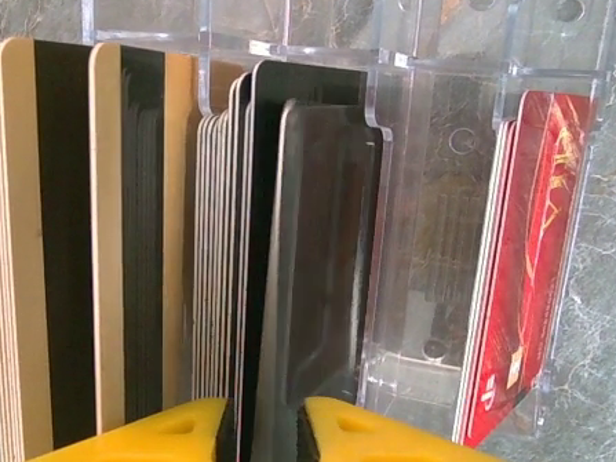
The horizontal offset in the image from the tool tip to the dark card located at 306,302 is 0.007 meters right.
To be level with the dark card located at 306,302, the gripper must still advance 0.013 meters.
